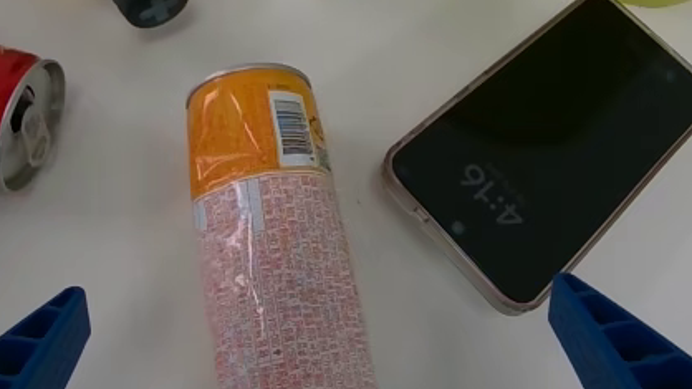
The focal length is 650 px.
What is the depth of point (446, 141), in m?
0.260
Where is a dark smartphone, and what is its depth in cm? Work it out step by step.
Location: (517, 177)
Edge pixels: (476, 81), (620, 211)
Apparent size = sqrt((620 - 476)**2 + (211 - 81)**2) = 194 px
Real size ~ 7.8 cm
Distance from the camera = focal length * real size / apparent size = 650 * 7.8 / 194 = 26.1 cm
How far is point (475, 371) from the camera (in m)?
0.256
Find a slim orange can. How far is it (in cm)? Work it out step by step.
Location: (282, 305)
Edge pixels: (202, 271), (347, 244)
Apparent size = sqrt((347 - 202)**2 + (271 - 244)**2) = 147 px
Real size ~ 5.0 cm
Distance from the camera = focal length * real size / apparent size = 650 * 5.0 / 147 = 22.1 cm
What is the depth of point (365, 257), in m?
0.271
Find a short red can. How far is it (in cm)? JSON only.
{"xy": [4, 118], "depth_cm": 22.5}
